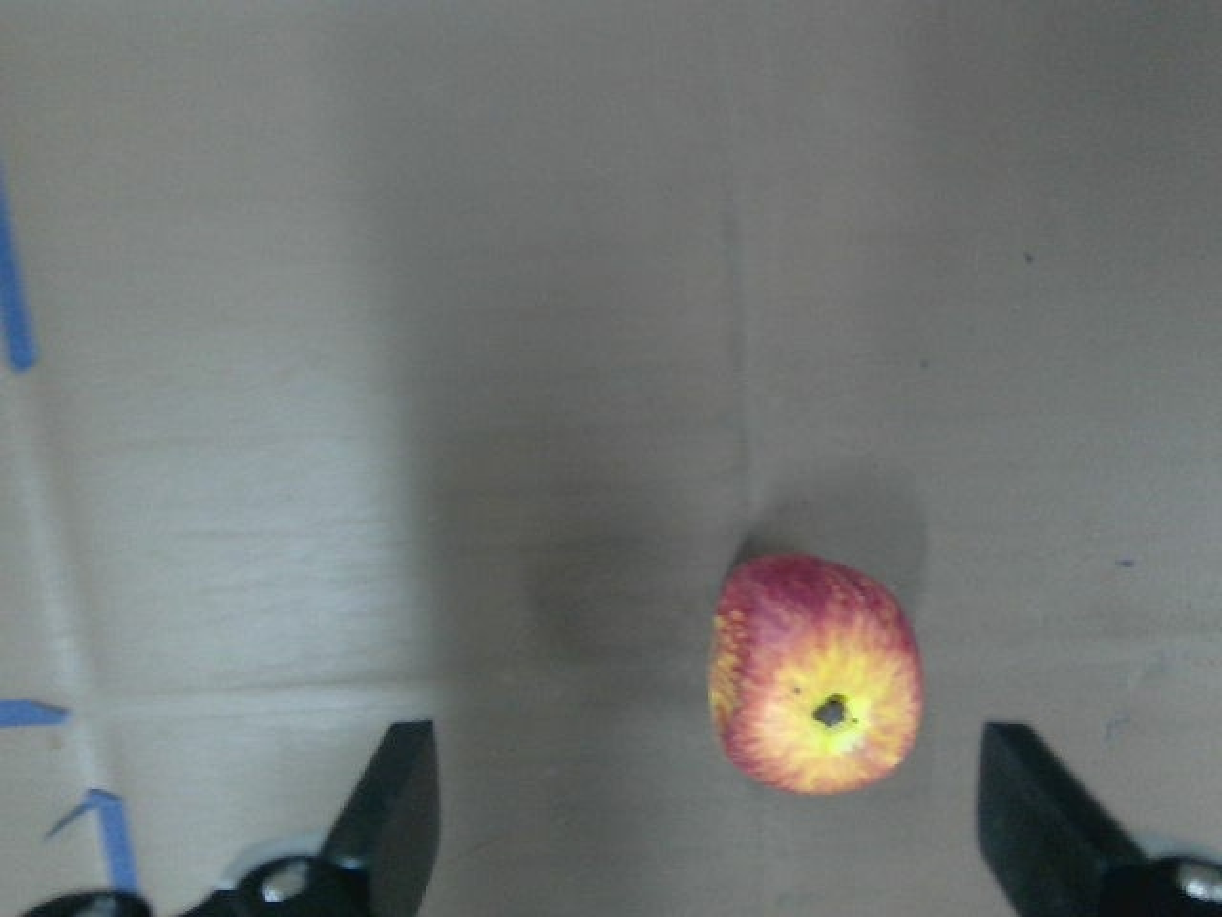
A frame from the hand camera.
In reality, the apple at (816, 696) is 5.1 cm wide.
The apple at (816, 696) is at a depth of 20.4 cm.
